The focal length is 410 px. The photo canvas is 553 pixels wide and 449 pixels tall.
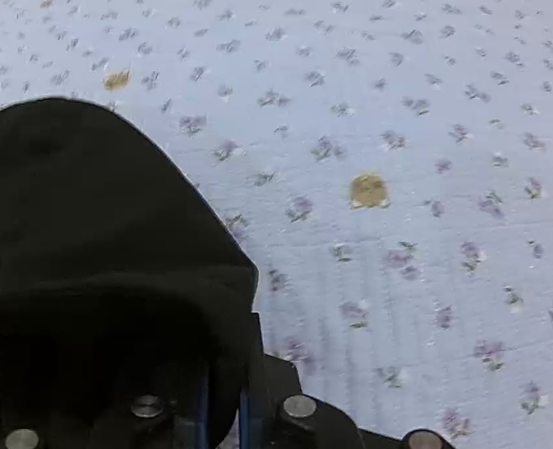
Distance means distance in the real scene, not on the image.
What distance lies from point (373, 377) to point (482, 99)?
201mm

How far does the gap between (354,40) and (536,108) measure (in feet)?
0.484

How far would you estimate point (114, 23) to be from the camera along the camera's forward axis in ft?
1.068

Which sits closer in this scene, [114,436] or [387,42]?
[114,436]

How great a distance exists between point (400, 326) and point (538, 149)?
15.9cm

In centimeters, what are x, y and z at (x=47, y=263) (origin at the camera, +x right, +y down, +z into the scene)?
(-8.8, 1.5, 13.7)

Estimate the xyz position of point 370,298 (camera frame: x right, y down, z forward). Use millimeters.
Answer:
(44, 34, 182)

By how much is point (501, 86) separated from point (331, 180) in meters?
0.163

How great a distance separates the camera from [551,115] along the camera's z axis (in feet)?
0.785

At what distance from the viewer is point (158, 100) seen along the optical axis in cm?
26.1

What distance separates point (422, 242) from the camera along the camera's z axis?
0.639ft

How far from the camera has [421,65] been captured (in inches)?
10.45

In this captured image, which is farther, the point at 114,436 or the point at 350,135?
the point at 350,135

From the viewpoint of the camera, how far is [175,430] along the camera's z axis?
0.241 feet

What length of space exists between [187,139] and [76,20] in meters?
0.240

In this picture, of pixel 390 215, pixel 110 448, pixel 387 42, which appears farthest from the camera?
pixel 387 42

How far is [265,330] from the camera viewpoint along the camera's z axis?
17.5 cm

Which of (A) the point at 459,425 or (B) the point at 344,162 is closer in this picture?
(A) the point at 459,425

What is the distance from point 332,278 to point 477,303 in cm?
7.4

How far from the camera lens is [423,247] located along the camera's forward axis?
19.3 centimetres

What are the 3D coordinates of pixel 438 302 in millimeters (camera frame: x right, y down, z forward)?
(78, 36, 179)

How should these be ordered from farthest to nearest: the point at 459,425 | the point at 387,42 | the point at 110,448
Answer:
the point at 387,42, the point at 459,425, the point at 110,448

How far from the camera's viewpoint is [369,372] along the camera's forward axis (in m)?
0.164
